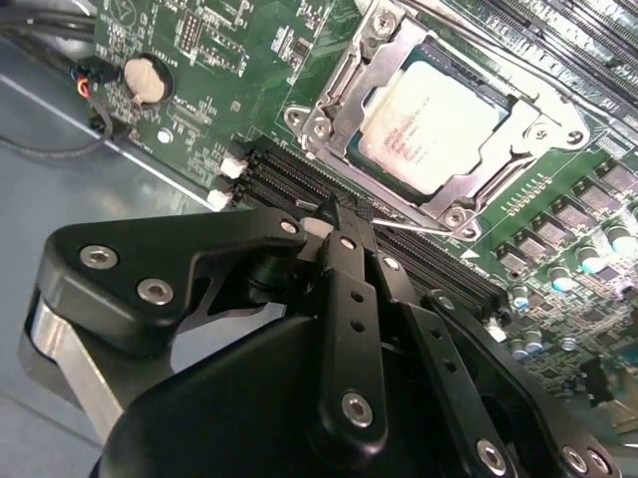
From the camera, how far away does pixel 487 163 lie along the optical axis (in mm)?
153

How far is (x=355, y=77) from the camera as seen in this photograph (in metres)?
0.149

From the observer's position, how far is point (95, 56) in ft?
0.587

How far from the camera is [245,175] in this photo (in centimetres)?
18.6

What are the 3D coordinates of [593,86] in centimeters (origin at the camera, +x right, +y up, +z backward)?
(9.4, 5.1, -13.3)

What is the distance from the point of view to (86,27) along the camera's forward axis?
18.5 centimetres

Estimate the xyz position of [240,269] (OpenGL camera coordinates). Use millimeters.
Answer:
(-20, -9, -105)

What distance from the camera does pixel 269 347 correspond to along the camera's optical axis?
0.075 metres

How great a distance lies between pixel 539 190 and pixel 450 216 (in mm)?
36

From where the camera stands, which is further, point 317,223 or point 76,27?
point 76,27

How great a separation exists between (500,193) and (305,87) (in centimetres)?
9.3

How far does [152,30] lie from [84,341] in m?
0.149

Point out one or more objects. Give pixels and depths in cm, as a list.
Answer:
- chip [434, 124]: 14.9 cm

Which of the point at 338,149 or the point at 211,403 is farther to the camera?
the point at 338,149

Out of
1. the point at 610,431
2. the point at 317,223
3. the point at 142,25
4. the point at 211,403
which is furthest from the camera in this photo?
the point at 610,431

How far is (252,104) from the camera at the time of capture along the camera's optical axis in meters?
0.173

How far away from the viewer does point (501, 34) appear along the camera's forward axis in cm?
13.2

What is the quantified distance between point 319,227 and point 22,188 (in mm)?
128
